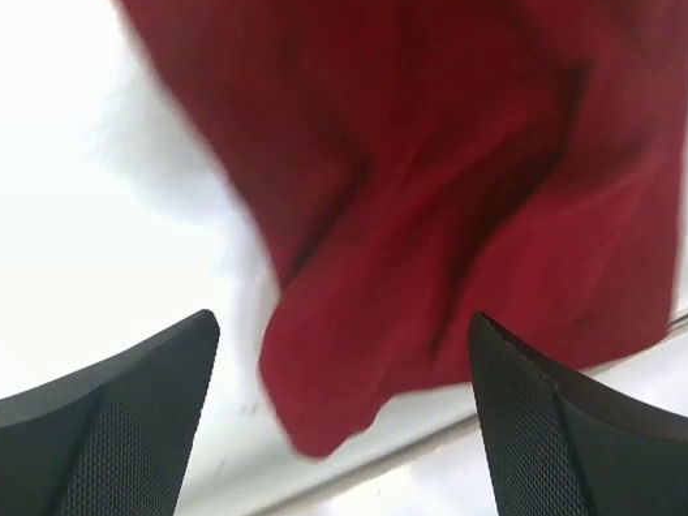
nearer the camera, the surface at (282, 145) or the surface at (91, 490): the surface at (91, 490)
the crimson cloth at (438, 180) camera distance: 19.3 centimeters
excess range of the surface at (237, 352) relative to the surface at (467, 123): 5.1 centimeters
